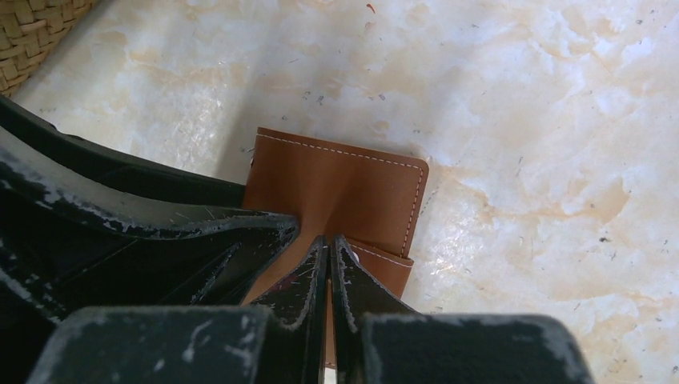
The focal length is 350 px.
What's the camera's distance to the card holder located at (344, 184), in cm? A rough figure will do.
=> 15 centimeters
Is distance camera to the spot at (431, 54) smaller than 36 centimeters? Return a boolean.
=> true
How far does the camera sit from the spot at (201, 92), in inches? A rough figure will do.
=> 7 inches
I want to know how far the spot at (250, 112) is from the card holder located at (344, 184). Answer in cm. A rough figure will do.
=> 6 centimeters
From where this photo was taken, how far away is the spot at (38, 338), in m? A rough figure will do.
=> 0.07 meters
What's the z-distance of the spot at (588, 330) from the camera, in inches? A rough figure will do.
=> 6 inches
